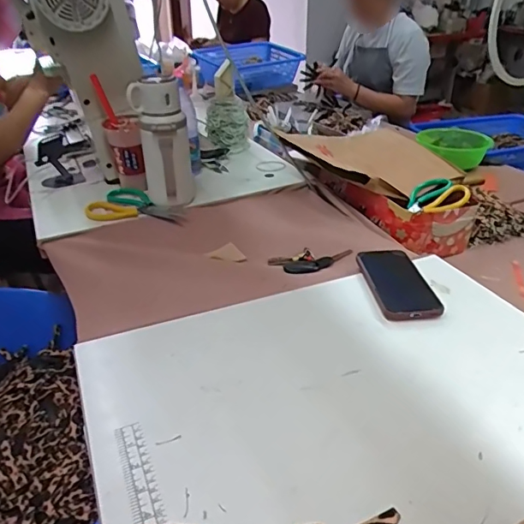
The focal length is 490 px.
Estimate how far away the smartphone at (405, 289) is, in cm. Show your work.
Edge pixels: (371, 251), (420, 319)
Physical size parallel to the image plane ≈ 11.6 cm
Size in the image = sqrt((420 - 371)^2 + (319 - 251)^2) = 84 px
Distance from the camera = focal length * physical size / size in the image = 490 * 11.6 / 84 = 67.7 cm
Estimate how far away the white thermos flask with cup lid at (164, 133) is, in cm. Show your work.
Edge pixels: (149, 77), (177, 205)
Physical size parallel to the image plane ≈ 22.7 cm
Size in the image = sqrt((177 - 149)^2 + (205 - 77)^2) = 131 px
Distance from the camera = focal length * physical size / size in the image = 490 * 22.7 / 131 = 84.9 cm
